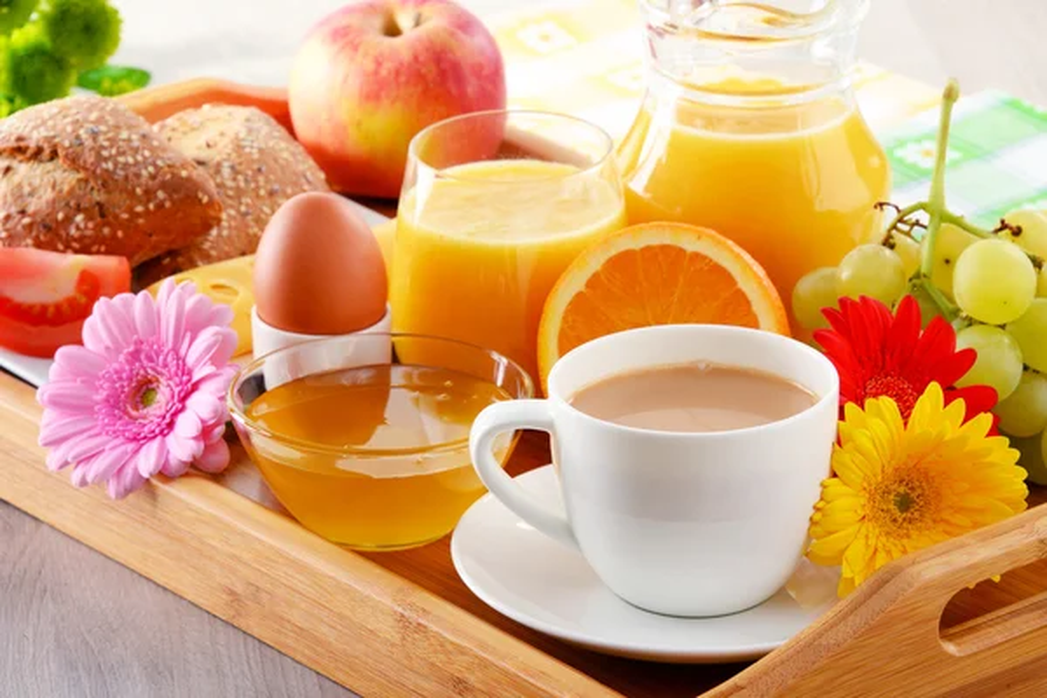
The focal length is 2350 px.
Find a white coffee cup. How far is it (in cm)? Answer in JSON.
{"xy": [676, 479], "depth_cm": 66.1}
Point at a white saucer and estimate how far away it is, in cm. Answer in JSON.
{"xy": [597, 609], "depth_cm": 69.2}
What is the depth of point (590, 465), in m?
0.67
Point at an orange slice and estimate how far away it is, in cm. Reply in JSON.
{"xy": [656, 288], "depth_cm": 79.1}
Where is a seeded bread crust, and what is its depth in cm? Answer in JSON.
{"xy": [238, 178], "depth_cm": 96.2}
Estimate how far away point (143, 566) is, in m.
0.79
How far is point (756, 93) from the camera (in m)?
0.82
